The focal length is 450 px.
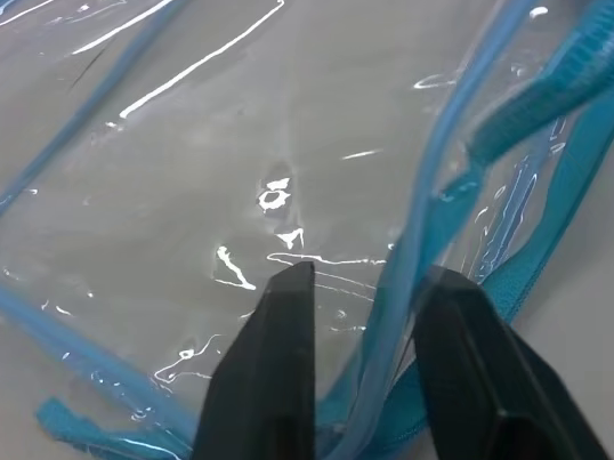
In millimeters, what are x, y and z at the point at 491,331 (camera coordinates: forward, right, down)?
(68, 28, 15)

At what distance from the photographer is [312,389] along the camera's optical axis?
63mm

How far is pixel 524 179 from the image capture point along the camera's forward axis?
0.114m

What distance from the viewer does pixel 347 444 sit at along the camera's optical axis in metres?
0.079

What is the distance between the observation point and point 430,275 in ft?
0.267

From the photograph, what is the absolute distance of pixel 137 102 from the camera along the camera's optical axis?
173 millimetres

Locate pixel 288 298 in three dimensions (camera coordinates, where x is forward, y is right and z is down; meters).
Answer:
(0.074, -0.003, 0.011)

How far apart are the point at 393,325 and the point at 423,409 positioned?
0.016 metres

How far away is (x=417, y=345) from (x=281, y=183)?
76 mm

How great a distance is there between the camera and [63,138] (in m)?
0.173

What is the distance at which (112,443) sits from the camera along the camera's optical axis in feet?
0.345

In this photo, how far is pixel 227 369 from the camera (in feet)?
0.218

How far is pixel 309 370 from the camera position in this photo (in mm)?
64

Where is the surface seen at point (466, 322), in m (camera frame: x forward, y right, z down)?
(0.069, 0.025, 0.014)
